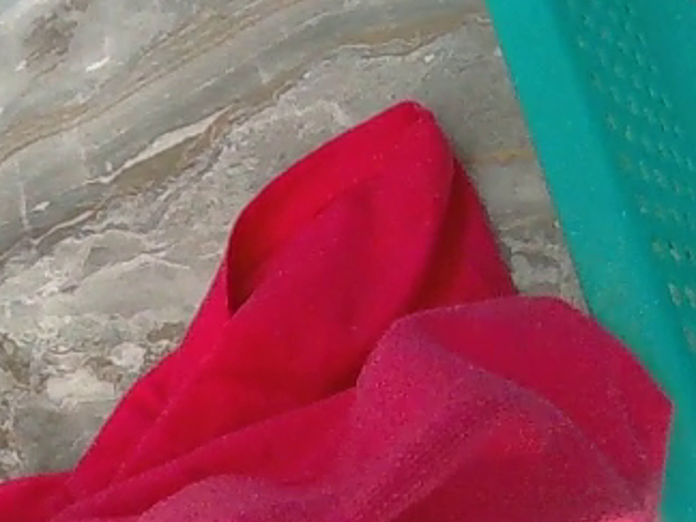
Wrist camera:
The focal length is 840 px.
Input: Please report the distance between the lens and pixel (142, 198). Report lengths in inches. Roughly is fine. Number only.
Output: 14
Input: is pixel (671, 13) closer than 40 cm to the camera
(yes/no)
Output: yes
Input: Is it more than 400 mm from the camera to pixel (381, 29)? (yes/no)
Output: no
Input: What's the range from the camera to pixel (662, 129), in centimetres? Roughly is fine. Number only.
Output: 24
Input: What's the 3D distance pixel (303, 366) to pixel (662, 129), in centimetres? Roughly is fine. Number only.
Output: 13
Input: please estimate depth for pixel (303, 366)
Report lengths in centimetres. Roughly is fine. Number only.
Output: 29
